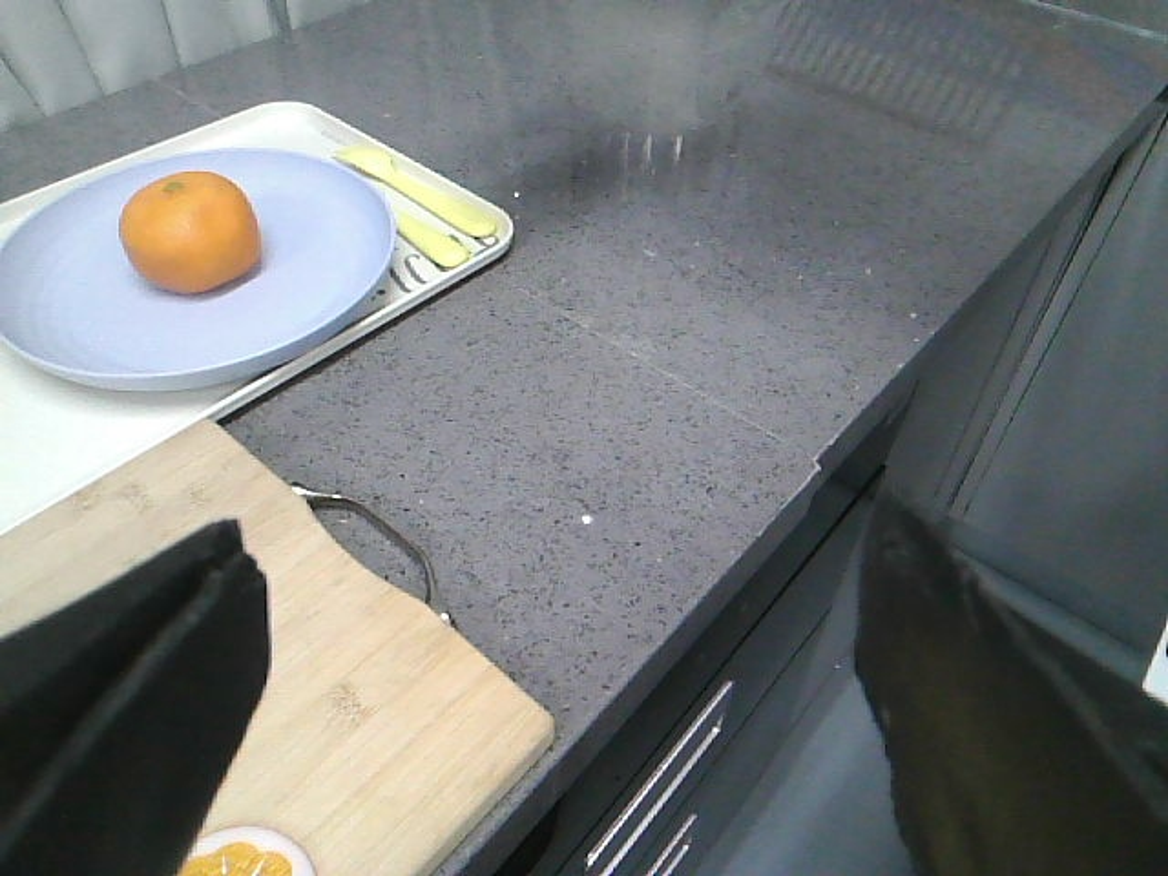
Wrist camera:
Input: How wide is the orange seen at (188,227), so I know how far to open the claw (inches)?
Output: Best guess: 2.8 in.
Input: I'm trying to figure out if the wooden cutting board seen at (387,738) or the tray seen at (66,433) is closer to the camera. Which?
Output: The wooden cutting board sits closer.
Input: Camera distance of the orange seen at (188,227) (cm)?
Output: Depth: 49.2 cm.
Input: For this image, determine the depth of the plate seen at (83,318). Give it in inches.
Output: About 20.5 in from the camera.
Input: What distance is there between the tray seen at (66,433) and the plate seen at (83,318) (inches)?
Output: Estimated: 3.7 in.
